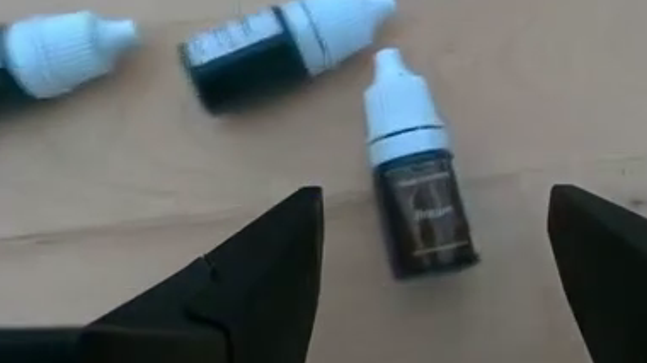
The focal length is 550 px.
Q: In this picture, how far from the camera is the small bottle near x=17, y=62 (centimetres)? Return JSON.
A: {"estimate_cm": 11.9}
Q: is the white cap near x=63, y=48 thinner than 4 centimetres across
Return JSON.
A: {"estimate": true}
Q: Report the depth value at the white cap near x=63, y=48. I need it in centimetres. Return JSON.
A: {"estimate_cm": 12.1}
